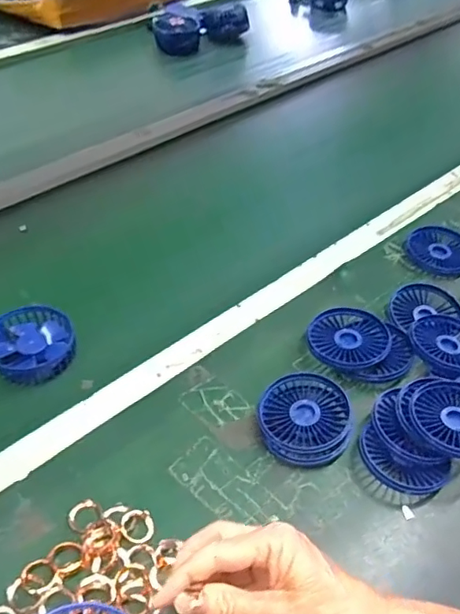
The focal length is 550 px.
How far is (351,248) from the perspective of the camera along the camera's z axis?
716 millimetres

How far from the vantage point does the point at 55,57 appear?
116.2cm

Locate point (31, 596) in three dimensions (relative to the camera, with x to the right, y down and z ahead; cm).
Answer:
(-15.3, 22.3, 40.7)

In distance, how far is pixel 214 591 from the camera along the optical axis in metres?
0.313

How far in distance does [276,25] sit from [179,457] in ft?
3.678

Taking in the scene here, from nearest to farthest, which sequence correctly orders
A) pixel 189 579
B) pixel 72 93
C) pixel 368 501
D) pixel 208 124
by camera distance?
pixel 189 579 < pixel 368 501 < pixel 208 124 < pixel 72 93

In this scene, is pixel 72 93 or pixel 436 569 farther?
pixel 72 93

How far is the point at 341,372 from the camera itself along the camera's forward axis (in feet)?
1.840

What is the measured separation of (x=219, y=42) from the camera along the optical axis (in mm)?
1231

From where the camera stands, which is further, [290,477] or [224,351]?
[224,351]

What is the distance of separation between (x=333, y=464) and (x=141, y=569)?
19.5 cm

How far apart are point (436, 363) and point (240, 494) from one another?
0.241 m

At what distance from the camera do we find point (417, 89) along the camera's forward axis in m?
1.116

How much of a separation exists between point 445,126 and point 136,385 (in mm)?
834

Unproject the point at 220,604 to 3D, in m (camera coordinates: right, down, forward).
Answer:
(-0.006, 0.178, 0.308)

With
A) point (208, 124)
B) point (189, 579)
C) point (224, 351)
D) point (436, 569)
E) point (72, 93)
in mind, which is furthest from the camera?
point (72, 93)

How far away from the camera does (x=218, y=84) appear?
1262mm

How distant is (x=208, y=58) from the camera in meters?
1.239

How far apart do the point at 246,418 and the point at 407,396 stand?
0.157 metres

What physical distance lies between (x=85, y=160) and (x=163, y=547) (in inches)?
23.51

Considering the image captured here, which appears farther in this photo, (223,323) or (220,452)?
(223,323)

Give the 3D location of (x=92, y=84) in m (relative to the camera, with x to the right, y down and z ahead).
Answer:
(-0.264, -0.421, 1.203)

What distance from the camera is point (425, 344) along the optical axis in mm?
567
